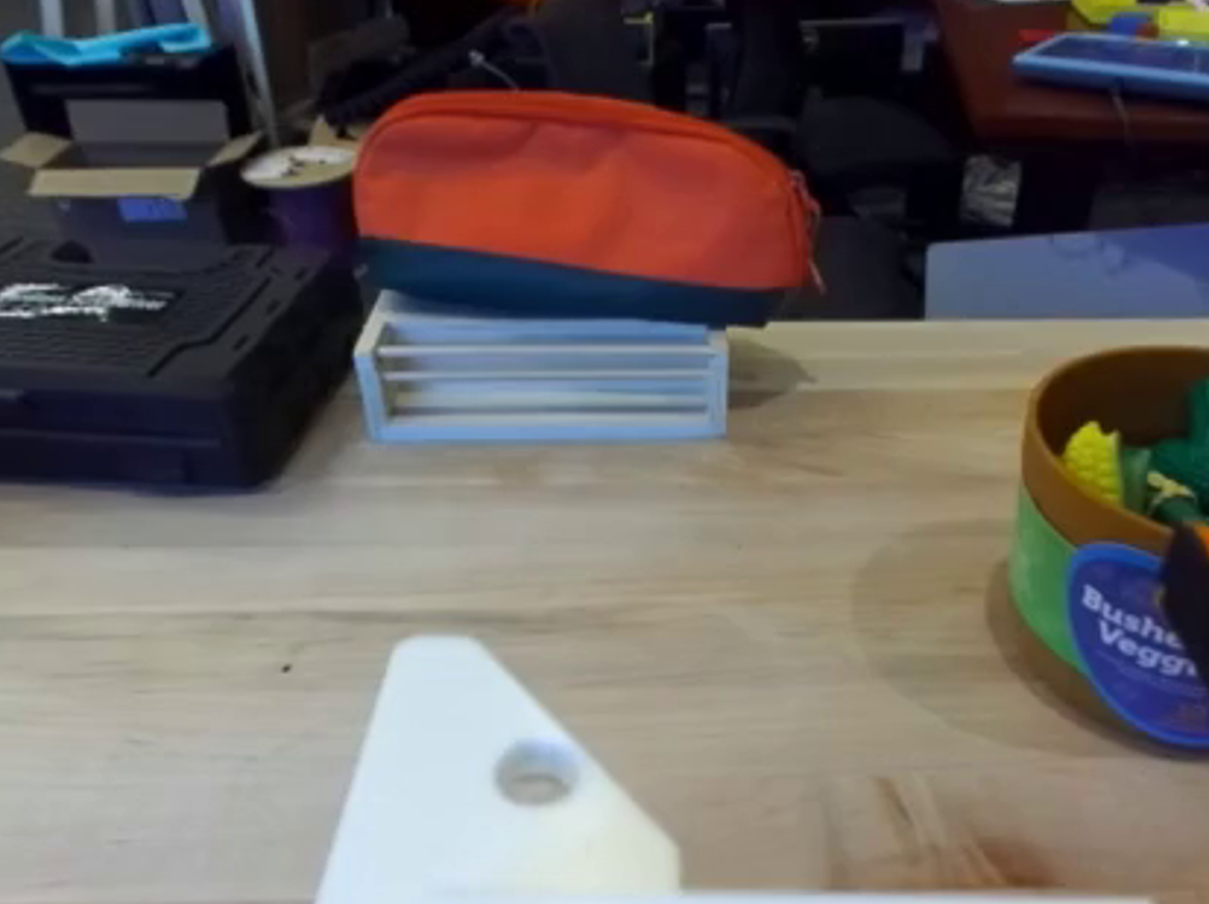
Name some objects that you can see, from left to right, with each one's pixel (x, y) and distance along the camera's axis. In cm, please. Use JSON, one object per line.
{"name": "open cardboard box", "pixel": [130, 171], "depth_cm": 281.6}
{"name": "white slatted rack", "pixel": [428, 373], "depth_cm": 54.3}
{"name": "orange zipper pouch", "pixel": [502, 200], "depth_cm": 52.9}
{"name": "yellow toy corn", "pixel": [1090, 454], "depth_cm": 36.6}

